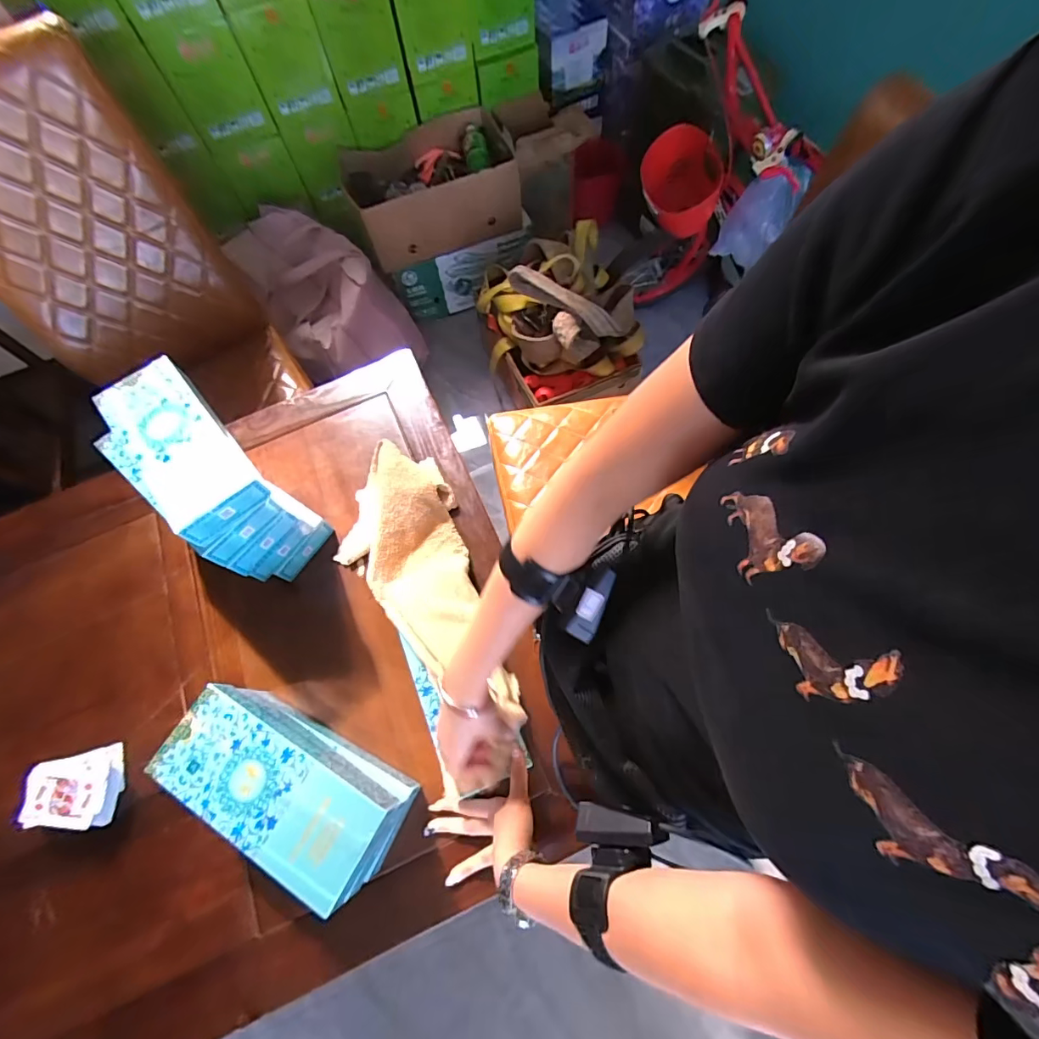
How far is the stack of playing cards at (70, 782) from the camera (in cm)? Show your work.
Opposite edges: (17, 813), (125, 787)
True size ≈ 12.9 cm
Size in pixels = √((125 − 17)² + (813 − 787)²) = 111 px
Focal length ≈ 470 px
Depth = focal length × true size / size in pixels = 470 × 12.9 / 111 = 54.6 cm
